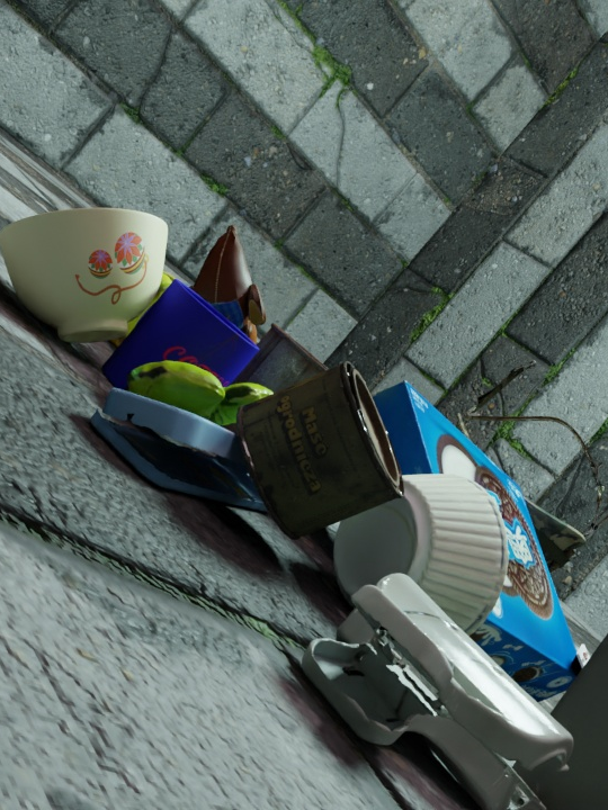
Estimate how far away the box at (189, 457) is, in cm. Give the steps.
Edge pixels: (90, 421), (254, 483)
Physical size ≈ 11.0 cm
Size in the image = √((254 - 90)² + (483 - 421)²) = 175 px
Focal length ≈ 1030 px
Depth = focal length · physical size / size in the image = 1030 · 11.0 / 175 = 64.7 cm
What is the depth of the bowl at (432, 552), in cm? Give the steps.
Edge pixels: (333, 555), (508, 556)
Physical size ≈ 11.4 cm
Size in the image = √((508 - 333)² + (556 - 555)²) = 175 px
Depth = focal length · physical size / size in the image = 1030 · 11.4 / 175 = 67.1 cm
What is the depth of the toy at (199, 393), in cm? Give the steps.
Edge pixels: (137, 366), (256, 401)
Physical size ≈ 8.2 cm
Size in the image = √((256 - 137)² + (401 - 366)²) = 124 px
Depth = focal length · physical size / size in the image = 1030 · 8.2 / 124 = 68.1 cm
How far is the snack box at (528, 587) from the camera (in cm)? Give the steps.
Edge pixels: (407, 382), (547, 699)
Physical size ≈ 27.7 cm
Size in the image = √((547 - 407)² + (699 - 382)²) = 347 px
Depth = focal length · physical size / size in the image = 1030 · 27.7 / 347 = 82.2 cm
